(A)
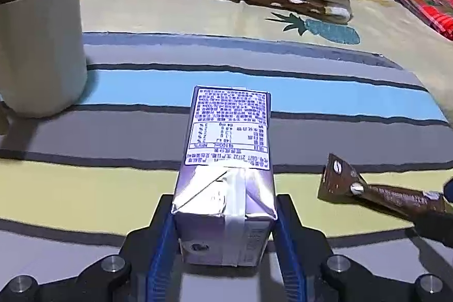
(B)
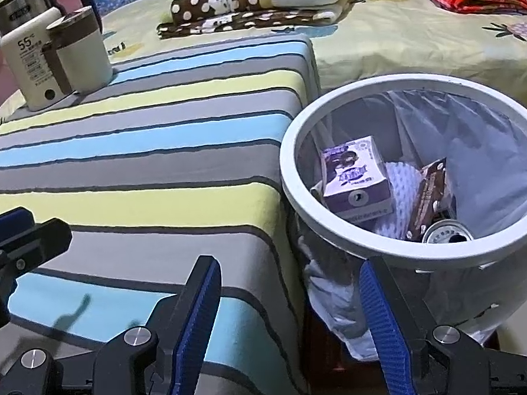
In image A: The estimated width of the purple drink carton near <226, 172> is 35 mm.
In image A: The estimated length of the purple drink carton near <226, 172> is 82 mm.
